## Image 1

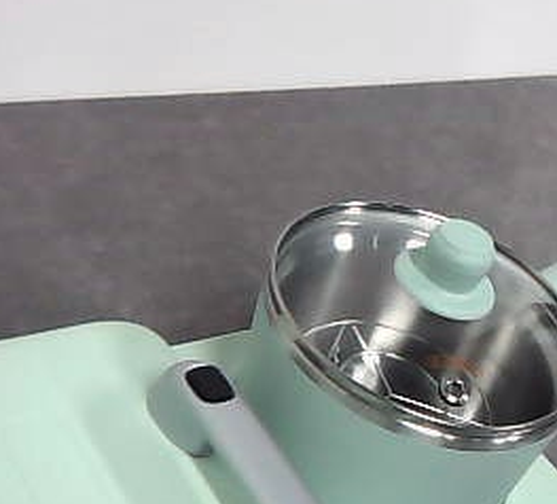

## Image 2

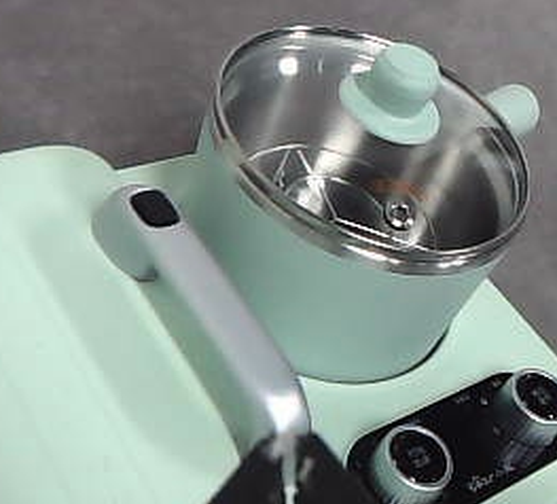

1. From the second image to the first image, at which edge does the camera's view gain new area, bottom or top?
top
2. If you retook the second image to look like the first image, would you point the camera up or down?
up
